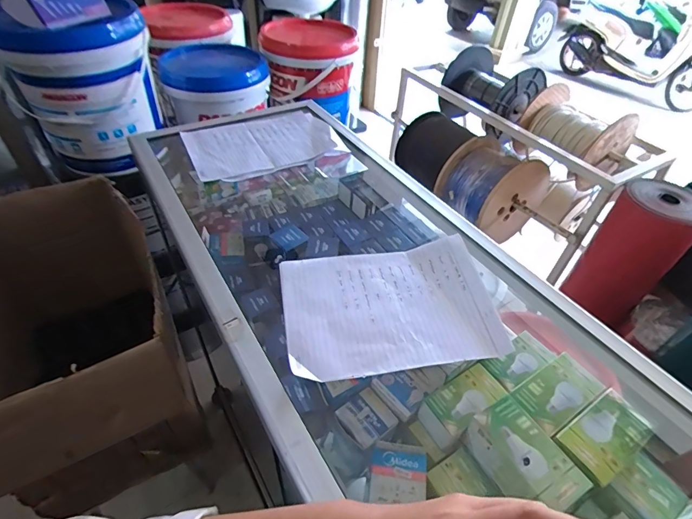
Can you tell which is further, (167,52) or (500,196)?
(500,196)

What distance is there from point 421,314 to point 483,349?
7.9cm

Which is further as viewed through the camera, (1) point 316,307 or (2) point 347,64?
(2) point 347,64

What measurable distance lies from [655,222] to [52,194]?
5.342ft

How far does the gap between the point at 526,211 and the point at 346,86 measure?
794mm

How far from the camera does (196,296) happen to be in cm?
148.3

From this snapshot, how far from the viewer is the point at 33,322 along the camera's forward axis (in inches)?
42.79

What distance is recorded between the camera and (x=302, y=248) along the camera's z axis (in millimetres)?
649

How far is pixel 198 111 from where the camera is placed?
3.733ft

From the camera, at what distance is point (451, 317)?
0.465 metres

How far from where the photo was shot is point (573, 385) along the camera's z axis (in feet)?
1.619

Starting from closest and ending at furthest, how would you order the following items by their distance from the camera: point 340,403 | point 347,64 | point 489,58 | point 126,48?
point 340,403, point 126,48, point 347,64, point 489,58

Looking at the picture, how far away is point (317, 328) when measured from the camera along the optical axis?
0.445 m

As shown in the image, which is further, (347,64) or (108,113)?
(347,64)

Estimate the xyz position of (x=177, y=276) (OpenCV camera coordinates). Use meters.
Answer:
(-0.573, 0.058, 1.325)

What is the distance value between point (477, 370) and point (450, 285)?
12.4 cm

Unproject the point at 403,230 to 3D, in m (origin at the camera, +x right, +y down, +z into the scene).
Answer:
(0.101, -0.050, 0.683)

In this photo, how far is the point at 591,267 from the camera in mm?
1314

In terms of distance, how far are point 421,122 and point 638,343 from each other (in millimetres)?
1113

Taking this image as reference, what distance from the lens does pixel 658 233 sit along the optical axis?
3.782 ft

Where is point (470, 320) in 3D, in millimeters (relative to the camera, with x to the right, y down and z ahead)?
(147, 72, 459)

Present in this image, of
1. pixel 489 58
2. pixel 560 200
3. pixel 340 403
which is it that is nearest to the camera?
pixel 340 403

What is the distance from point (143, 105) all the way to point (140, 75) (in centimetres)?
7.0
